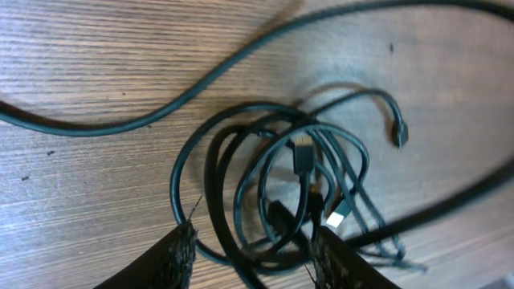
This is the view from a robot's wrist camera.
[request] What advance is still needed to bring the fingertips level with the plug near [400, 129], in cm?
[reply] 14.8 cm
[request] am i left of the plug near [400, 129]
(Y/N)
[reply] Y
